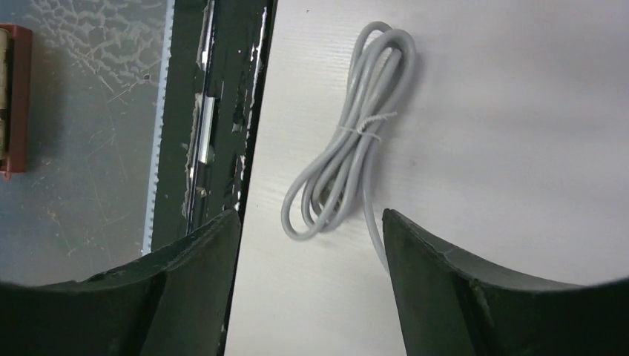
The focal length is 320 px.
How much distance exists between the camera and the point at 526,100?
23.1cm

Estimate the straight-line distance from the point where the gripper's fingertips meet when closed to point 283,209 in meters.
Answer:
0.13

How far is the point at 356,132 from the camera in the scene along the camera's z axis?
0.791ft

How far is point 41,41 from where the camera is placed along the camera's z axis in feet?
1.43

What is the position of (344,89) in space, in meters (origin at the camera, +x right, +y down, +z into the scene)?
(0.028, -0.079, 0.282)

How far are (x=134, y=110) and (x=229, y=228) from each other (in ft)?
1.04

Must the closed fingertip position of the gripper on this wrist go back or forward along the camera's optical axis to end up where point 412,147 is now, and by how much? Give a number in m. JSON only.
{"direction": "forward", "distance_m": 0.113}

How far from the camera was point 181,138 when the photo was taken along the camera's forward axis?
1.150ft

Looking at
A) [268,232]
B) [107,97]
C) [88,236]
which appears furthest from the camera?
[88,236]

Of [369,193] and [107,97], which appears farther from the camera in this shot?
[107,97]

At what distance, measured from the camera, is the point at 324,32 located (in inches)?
11.25

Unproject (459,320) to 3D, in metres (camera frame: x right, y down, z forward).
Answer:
(0.032, 0.031, 0.070)

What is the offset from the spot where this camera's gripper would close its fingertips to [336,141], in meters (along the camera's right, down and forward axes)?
(0.020, -0.046, 0.095)

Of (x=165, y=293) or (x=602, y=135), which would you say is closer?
(x=165, y=293)

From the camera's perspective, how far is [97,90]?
39.9cm

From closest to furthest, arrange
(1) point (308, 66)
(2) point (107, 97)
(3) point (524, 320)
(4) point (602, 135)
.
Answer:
(3) point (524, 320) < (4) point (602, 135) < (1) point (308, 66) < (2) point (107, 97)

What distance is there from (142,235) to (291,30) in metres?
0.29

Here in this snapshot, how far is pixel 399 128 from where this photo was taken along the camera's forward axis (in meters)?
0.27

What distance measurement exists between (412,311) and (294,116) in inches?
8.92

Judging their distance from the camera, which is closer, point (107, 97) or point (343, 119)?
point (343, 119)

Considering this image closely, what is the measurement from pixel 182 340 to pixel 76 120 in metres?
0.45

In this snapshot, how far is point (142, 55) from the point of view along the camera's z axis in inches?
14.43

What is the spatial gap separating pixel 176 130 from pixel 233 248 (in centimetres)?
25.8

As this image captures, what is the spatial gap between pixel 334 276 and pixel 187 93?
243 mm

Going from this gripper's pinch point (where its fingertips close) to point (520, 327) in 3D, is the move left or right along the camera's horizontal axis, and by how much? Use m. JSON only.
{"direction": "right", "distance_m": 0.036}

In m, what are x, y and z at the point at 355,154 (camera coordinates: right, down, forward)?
(0.033, -0.019, 0.248)

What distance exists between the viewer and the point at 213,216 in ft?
1.12
